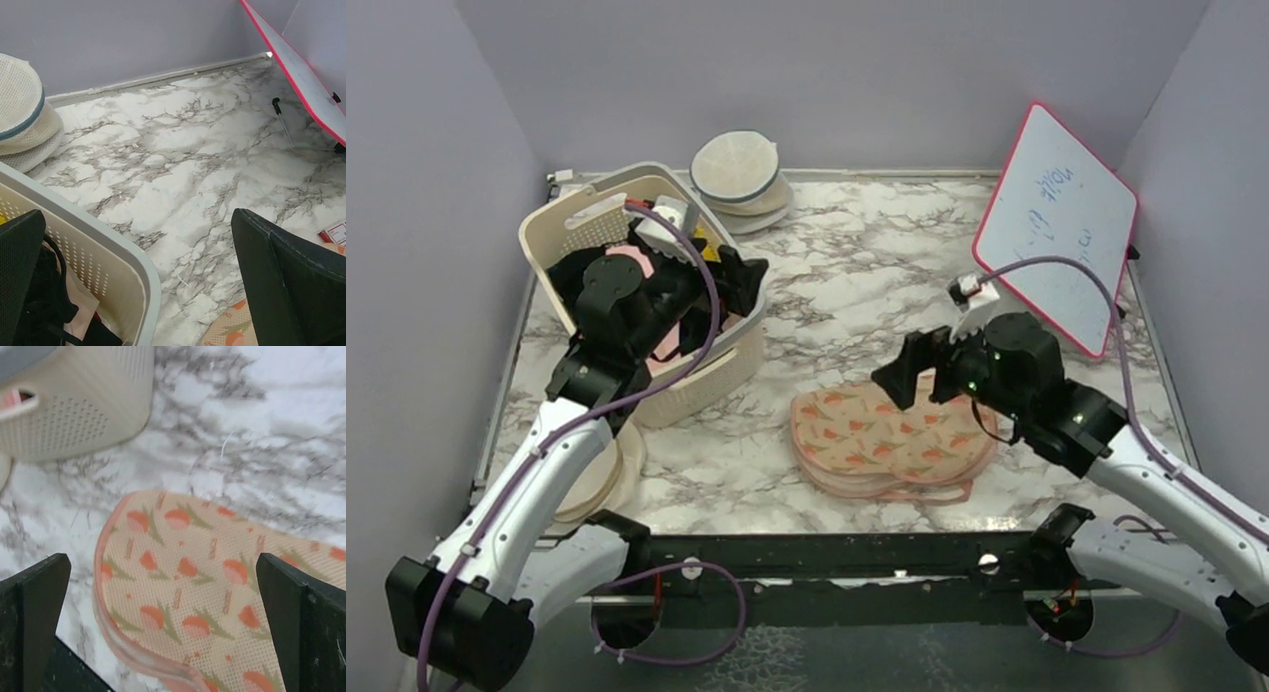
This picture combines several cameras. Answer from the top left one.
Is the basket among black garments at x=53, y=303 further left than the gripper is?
Yes.

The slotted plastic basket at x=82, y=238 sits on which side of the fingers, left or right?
Left.

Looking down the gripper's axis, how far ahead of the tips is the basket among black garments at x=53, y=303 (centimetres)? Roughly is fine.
Roughly 1 cm.

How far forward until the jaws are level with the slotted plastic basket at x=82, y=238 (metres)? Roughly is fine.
Roughly 0.06 m.

